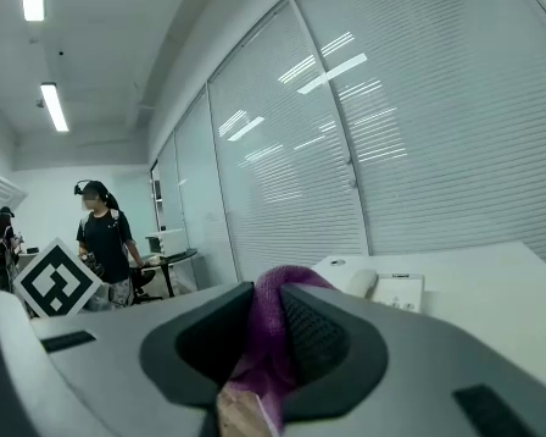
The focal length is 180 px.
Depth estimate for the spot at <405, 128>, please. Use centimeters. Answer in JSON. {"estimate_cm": 58.1}
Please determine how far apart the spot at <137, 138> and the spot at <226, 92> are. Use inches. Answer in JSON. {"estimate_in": 145.1}
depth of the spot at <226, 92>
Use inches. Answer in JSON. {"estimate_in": 52.0}
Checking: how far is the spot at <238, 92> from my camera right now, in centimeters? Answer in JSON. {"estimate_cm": 121.3}
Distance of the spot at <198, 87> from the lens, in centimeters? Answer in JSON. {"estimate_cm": 157.2}
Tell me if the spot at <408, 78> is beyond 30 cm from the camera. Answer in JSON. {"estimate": true}
